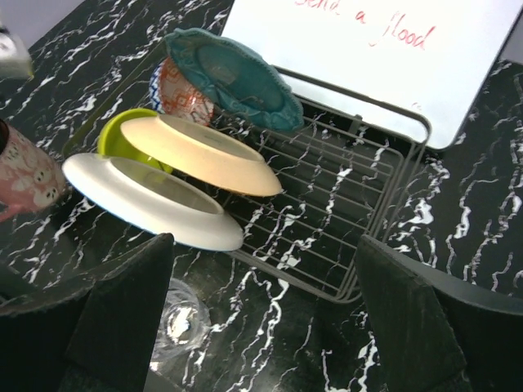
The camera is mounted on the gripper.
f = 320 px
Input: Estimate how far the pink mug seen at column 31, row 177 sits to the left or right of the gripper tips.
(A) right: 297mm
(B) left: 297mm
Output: B
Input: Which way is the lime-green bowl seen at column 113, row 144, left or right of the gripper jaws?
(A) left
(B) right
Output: A
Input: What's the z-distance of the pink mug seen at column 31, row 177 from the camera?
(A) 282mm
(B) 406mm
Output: B
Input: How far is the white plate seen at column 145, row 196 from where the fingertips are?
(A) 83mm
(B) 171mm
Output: B
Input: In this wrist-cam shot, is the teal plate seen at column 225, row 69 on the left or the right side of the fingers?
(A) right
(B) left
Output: B
